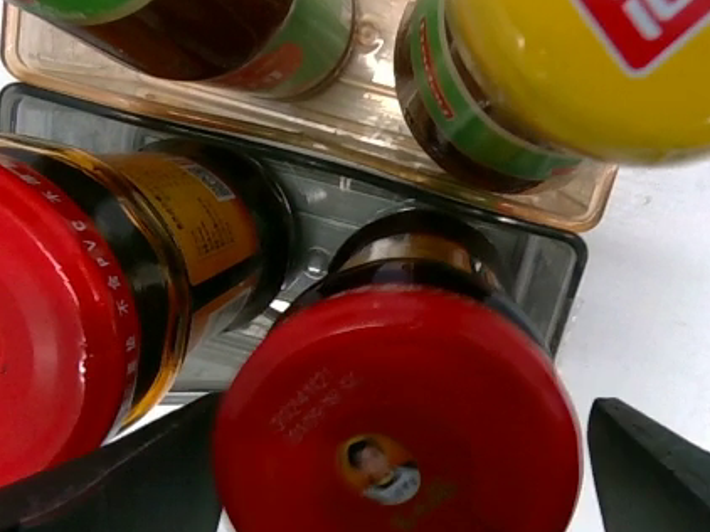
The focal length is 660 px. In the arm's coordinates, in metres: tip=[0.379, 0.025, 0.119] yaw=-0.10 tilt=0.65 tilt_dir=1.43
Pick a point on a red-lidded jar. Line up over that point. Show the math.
Red-lidded jar: at (396, 448)
Going straight down, the gripper lands at: (412, 408)
Error right in the image ≈ -0.002 m
Error up in the image ≈ 0.007 m (measured in the arm's xy plane; from this camera angle, the point appears below the landing spot)
Image right, in the arm's axes = (cos(yaw), sin(yaw)) = (cos(-0.10), sin(-0.10)) = (0.995, -0.100)
Image up, in the arm's axes = (-sin(yaw), cos(yaw)) = (0.100, 0.995)
Move = error right × image right + error up × image up = -0.002 × (0.995, -0.100) + 0.007 × (0.100, 0.995) = (-0.001, 0.007) m
New position = tip + move = (0.379, 0.025) + (-0.001, 0.007) = (0.378, 0.032) m
Length of the move = √((-0.001)² + 0.007²) = 0.007 m
Lined up already (within 0.02 m)? 0.007 < 0.02, so yes
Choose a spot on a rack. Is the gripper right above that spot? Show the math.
Rack: at (327, 113)
Going straight down, the gripper lands at: (412, 408)
Error right in the image ≈ -0.027 m
Error up in the image ≈ 0.071 m
Image right, in the arm's axes = (cos(yaw), sin(yaw)) = (cos(-0.10), sin(-0.10)) = (0.995, -0.100)
Image up, in the arm's axes = (-sin(yaw), cos(yaw)) = (0.100, 0.995)
Move = error right × image right + error up × image up = -0.027 × (0.995, -0.100) + 0.071 × (0.100, 0.995) = (-0.020, 0.073) m
New position = tip + move = (0.379, 0.025) + (-0.020, 0.073) = (0.359, 0.098) m
Length of the move = √((-0.020)² + 0.073²) = 0.076 m
Lined up (within 0.02 m)? 0.076 ≥ 0.02, so no
